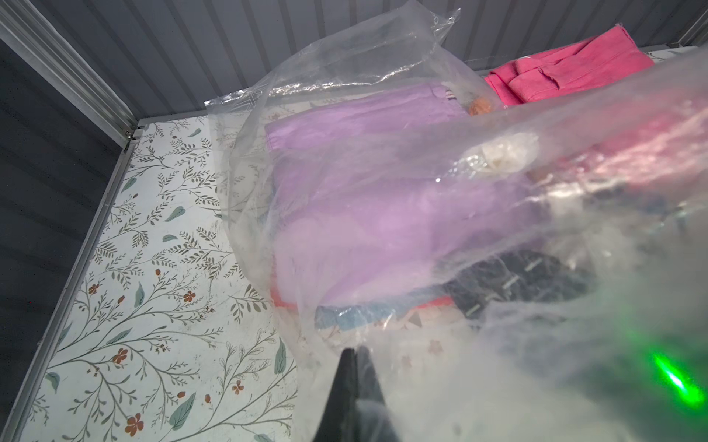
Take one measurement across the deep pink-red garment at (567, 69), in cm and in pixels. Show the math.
Real size ≈ 20.6 cm
Endpoints: (497, 94), (636, 46)
Size in pixels = √((636 - 497)² + (94 - 46)²) = 147 px
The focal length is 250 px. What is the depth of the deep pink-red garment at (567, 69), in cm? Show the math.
Distance from the camera = focal length · real size / size in pixels = 250 · 20.6 / 147 = 35.0 cm
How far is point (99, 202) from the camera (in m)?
0.459
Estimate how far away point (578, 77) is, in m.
0.353
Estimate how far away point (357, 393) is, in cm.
7.1
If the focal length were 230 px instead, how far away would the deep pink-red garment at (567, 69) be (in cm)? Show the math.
Distance from the camera = focal length · real size / size in pixels = 230 · 20.6 / 147 = 32.2 cm
